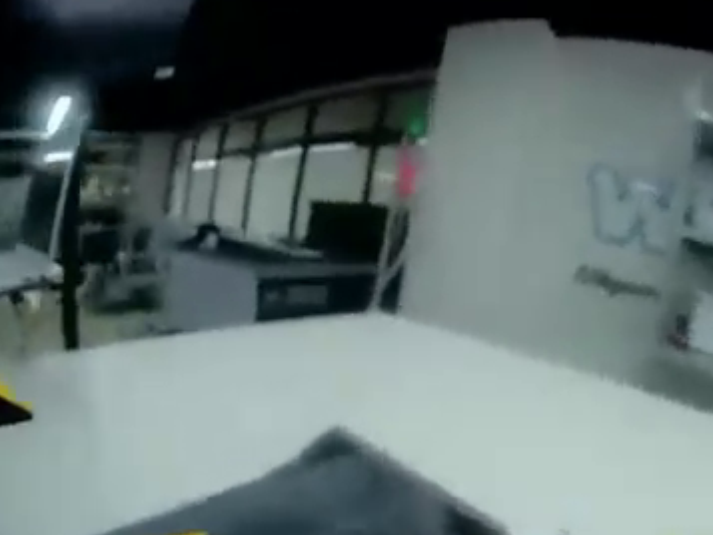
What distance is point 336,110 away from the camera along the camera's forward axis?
458.4 centimetres

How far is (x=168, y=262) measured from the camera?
113.59 inches

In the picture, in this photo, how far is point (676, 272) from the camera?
5.993 feet

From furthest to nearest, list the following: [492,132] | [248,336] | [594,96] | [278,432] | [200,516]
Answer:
1. [492,132]
2. [594,96]
3. [248,336]
4. [278,432]
5. [200,516]

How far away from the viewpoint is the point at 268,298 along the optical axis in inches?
92.61

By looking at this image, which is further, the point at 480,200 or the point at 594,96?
the point at 480,200

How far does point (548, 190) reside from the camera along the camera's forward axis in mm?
2385

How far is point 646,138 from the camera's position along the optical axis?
6.474ft

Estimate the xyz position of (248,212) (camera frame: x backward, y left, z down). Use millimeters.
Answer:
(-5569, 1449, -770)

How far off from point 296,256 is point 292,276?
0.28 metres

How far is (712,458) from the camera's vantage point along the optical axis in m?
0.40

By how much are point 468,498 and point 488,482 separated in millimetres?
39

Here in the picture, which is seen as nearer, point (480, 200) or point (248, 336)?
point (248, 336)

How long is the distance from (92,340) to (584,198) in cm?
362.7

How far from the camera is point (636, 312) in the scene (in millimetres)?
1992

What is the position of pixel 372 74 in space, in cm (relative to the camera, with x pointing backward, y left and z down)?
(-400.4, -9.3, -197.2)

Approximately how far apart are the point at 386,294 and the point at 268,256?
0.90 m

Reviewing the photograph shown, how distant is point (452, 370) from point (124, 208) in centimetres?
544.3

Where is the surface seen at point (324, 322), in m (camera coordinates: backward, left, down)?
(-0.993, 0.075, 0.127)

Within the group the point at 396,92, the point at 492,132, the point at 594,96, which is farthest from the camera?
the point at 396,92

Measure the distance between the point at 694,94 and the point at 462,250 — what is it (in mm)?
1857

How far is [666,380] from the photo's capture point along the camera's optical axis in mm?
1810

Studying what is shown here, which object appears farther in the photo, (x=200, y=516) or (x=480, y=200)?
(x=480, y=200)
